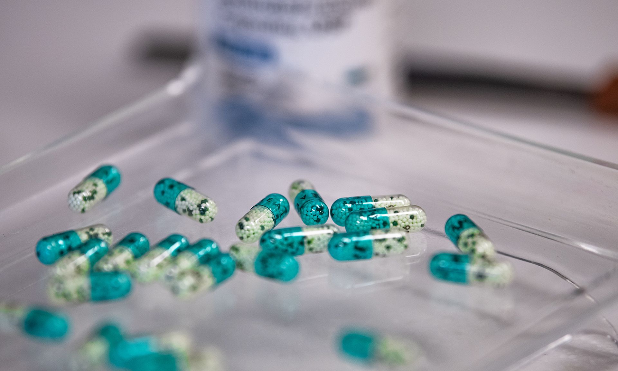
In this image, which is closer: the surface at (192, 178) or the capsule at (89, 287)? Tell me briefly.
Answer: The capsule at (89, 287) is nearer.
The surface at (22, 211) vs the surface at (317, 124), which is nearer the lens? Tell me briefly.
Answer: the surface at (22, 211)
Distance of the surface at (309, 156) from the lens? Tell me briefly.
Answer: 28.8 centimeters.
